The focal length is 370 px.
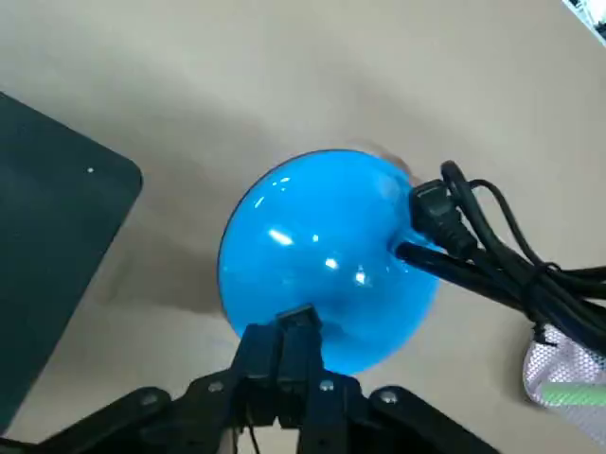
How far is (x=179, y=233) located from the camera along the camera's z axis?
0.20m

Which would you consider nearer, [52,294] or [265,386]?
[265,386]

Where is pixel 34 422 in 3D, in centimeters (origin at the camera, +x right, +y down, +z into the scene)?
(-14.1, 10.0, 19.0)

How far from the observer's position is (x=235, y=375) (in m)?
0.11

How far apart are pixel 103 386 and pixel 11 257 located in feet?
0.27

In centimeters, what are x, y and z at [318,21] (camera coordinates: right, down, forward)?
(0.7, -11.3, 19.7)

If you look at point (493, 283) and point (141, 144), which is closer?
point (493, 283)

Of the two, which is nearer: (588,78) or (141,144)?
(141,144)

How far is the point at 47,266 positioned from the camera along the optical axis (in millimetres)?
178

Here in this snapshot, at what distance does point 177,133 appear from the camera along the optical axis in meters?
0.19

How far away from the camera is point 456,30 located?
220 millimetres

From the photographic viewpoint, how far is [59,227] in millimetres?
176

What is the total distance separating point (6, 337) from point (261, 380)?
0.494 ft

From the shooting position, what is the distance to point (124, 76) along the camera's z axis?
0.17 metres

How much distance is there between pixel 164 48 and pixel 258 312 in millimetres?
144

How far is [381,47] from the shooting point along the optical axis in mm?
209

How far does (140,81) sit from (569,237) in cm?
30.6
